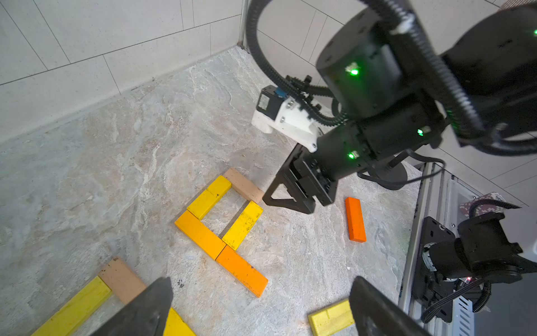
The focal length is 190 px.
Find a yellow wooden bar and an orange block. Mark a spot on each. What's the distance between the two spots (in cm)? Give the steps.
Yellow wooden bar: pixel (235, 235), depth ≈ 32.2 cm
Orange block: pixel (232, 261), depth ≈ 30.0 cm
Offset across the image ≈ 3.4 cm
Depth offset = 32.2 - 30.0 = 2.2 cm
Straight-line distance = sqrt(offset across the image^2 + depth offset^2) = sqrt(3.4^2 + 2.2^2) = 4.0 cm
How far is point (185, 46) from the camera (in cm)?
52.0
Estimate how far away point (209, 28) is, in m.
0.551
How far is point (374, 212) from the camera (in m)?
0.431
